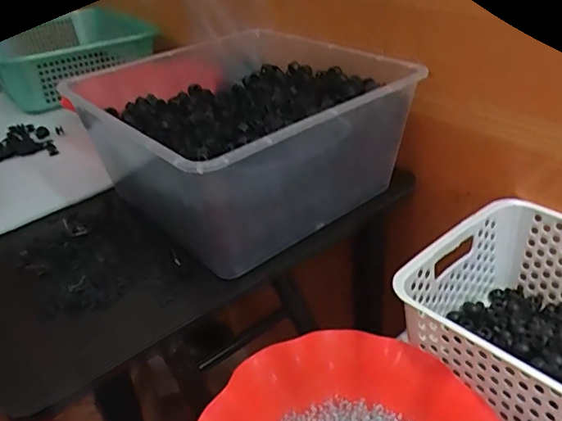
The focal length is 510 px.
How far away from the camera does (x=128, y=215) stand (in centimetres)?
55.5

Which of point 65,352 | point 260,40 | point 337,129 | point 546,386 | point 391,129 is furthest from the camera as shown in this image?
point 260,40

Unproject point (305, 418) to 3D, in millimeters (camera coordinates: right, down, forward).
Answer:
(21, 184, 452)

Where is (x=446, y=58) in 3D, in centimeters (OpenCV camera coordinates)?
(17.8, -16.3, 54.7)

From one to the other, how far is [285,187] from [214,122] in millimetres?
199

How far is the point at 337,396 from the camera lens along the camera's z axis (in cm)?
46.7

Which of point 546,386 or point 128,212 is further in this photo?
point 128,212

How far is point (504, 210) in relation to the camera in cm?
54.3

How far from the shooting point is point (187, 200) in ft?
1.508

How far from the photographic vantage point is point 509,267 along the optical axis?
57.0cm

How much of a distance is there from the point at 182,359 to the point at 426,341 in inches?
11.45

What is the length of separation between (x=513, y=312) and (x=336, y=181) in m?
0.233

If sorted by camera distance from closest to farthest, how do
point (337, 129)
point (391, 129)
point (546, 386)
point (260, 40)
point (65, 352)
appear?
1. point (546, 386)
2. point (65, 352)
3. point (337, 129)
4. point (391, 129)
5. point (260, 40)

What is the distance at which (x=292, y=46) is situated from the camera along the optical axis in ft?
2.173

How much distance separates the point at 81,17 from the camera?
3.749ft

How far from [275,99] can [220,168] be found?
0.291 metres

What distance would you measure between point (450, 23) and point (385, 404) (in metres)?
0.381

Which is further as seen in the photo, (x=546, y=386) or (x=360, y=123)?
(x=360, y=123)

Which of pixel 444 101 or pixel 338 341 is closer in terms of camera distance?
pixel 338 341

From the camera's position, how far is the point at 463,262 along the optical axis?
0.534 m

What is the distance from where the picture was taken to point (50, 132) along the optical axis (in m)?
0.757

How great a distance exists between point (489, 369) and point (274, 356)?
183 mm

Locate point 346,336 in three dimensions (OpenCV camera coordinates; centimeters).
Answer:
(6.0, 11.6, 47.1)
